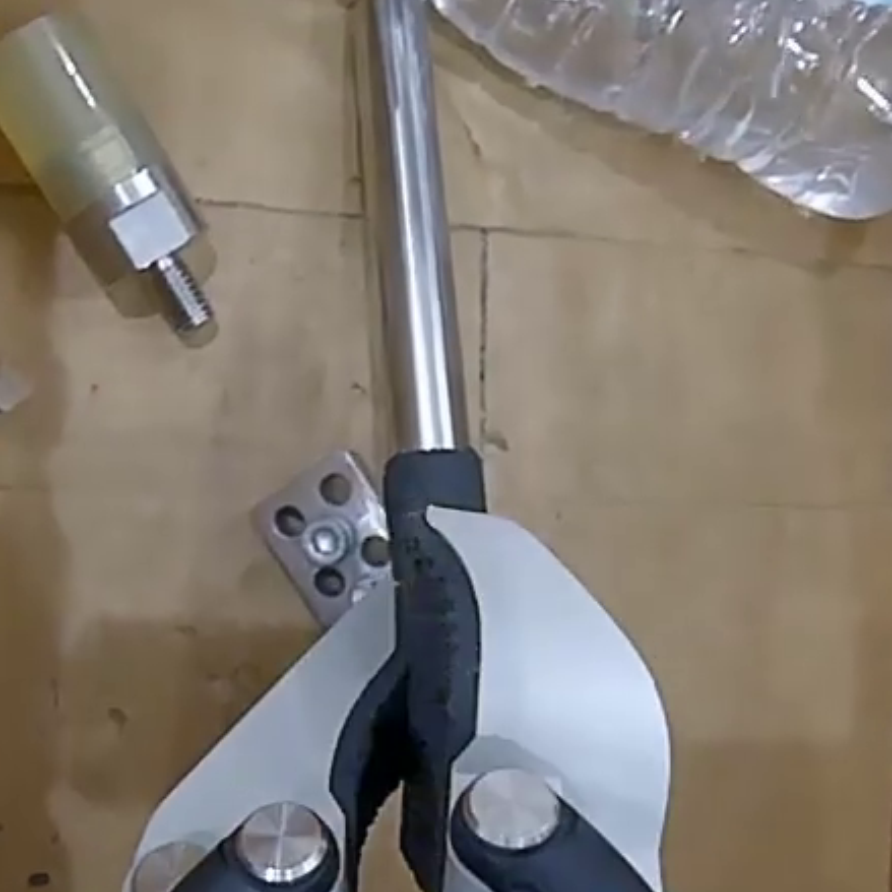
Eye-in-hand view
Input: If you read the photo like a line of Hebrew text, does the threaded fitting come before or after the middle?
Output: After
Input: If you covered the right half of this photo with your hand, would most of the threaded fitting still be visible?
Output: Yes
